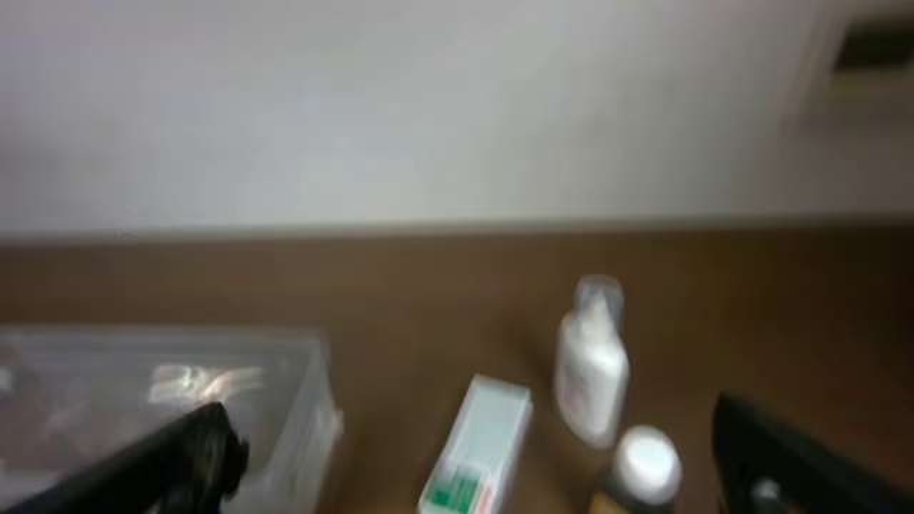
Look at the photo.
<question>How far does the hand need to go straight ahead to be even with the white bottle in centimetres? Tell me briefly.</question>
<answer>The along-axis distance from the fingertips to the white bottle works out to 20.5 cm.</answer>
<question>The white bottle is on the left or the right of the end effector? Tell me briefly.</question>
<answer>To grasp the white bottle, the jaws have to slide right.</answer>
